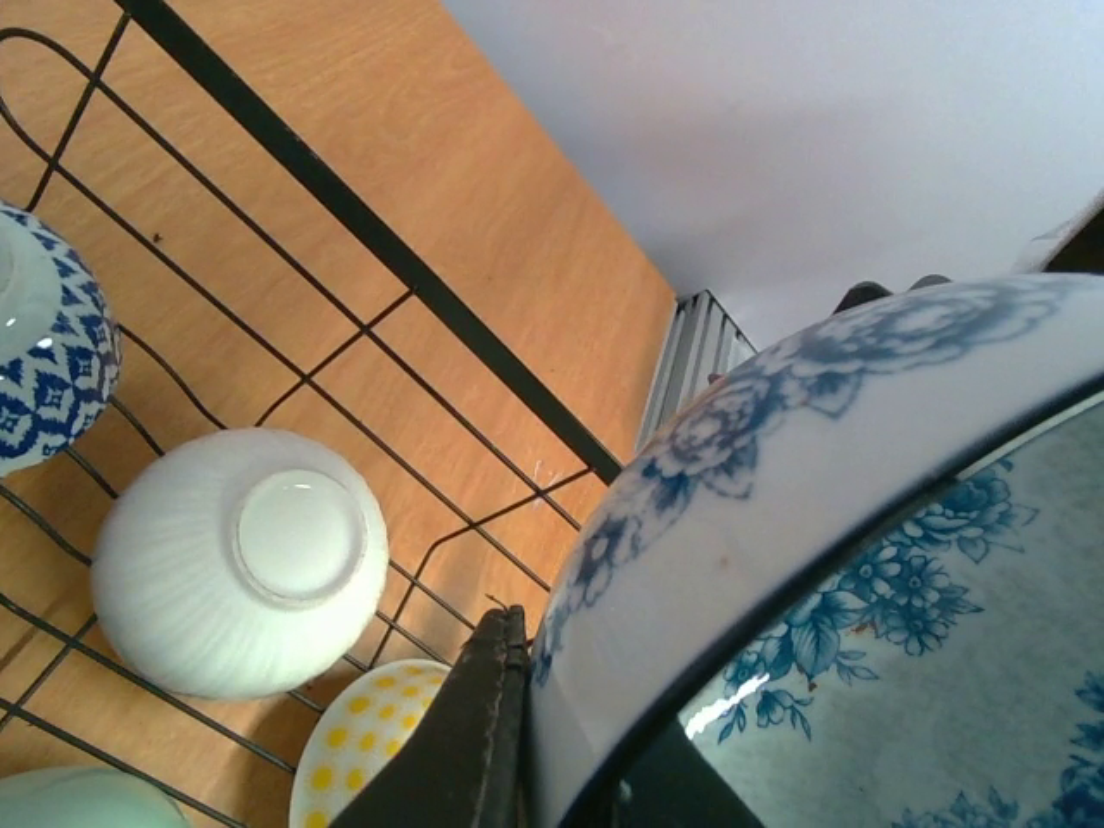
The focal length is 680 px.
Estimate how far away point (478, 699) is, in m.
0.07
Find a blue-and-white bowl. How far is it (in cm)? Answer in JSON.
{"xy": [59, 335], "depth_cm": 23.4}
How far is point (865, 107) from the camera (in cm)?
65.6
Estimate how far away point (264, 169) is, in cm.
42.5
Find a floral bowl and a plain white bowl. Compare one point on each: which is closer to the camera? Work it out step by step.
Floral bowl: pixel (922, 440), depth ≈ 5.3 cm
Plain white bowl: pixel (238, 570), depth ≈ 24.3 cm
Comparison: 5.3 < 24.3
Closer: floral bowl
